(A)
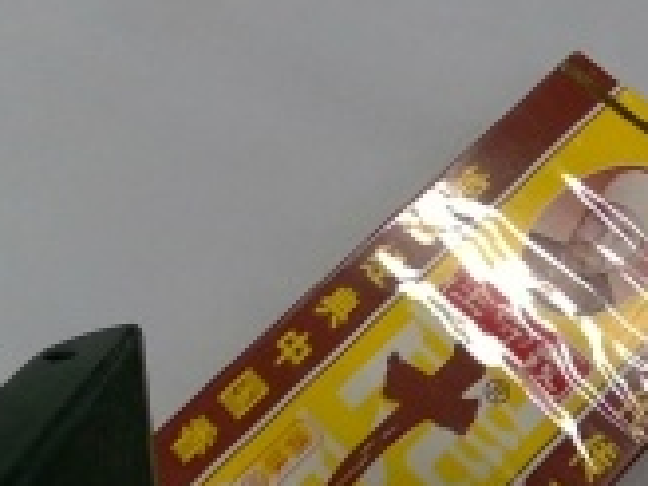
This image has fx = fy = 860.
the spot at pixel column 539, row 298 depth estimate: 5.8 in
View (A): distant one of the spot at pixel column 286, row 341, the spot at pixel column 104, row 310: the spot at pixel column 104, row 310
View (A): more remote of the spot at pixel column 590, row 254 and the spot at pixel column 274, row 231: the spot at pixel column 274, row 231
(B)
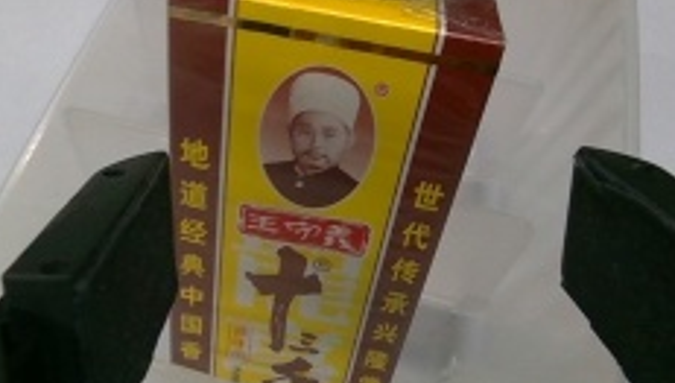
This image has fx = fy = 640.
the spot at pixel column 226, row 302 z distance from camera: 6.1 in
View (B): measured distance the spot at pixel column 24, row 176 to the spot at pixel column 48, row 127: 0.6 in
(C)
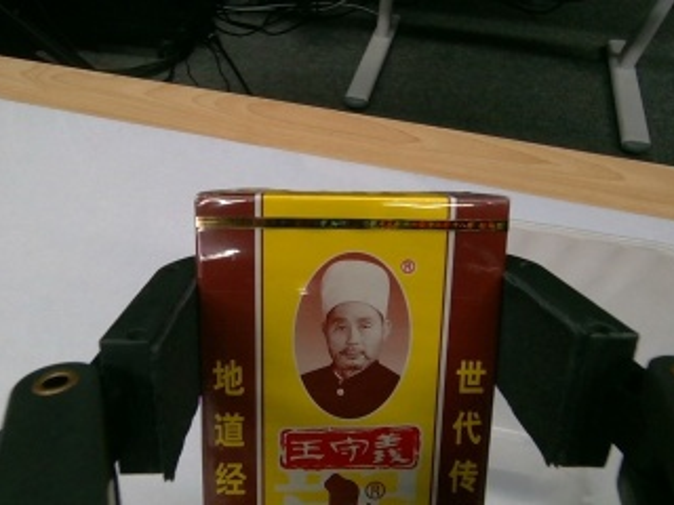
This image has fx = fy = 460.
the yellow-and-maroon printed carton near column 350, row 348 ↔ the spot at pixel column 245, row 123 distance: 11.7 in
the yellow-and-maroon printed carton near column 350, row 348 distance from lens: 3.4 in
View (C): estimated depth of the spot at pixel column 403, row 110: 54.4 in
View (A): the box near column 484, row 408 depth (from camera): 5.6 in
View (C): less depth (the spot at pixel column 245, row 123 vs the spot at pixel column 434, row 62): the spot at pixel column 245, row 123
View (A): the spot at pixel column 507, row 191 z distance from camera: 6.2 in
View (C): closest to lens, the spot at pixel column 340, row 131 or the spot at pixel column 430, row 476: the spot at pixel column 430, row 476
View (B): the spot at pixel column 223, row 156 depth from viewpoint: 5.0 in
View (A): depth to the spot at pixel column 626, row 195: 6.0 in
